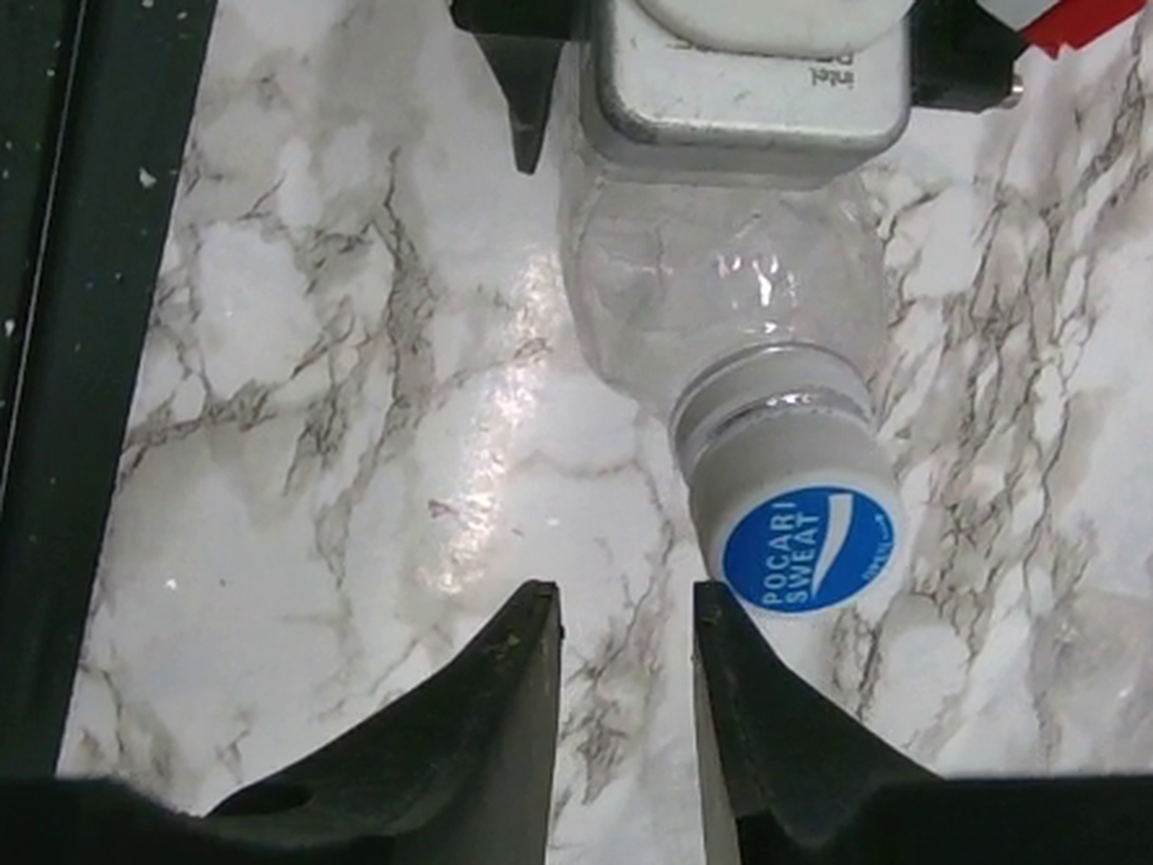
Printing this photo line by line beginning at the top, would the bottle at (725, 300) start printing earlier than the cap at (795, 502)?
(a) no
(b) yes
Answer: (b) yes
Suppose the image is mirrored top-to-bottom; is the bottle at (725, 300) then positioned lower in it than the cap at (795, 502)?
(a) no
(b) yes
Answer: (b) yes
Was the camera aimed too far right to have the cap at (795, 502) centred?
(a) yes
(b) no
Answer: (b) no
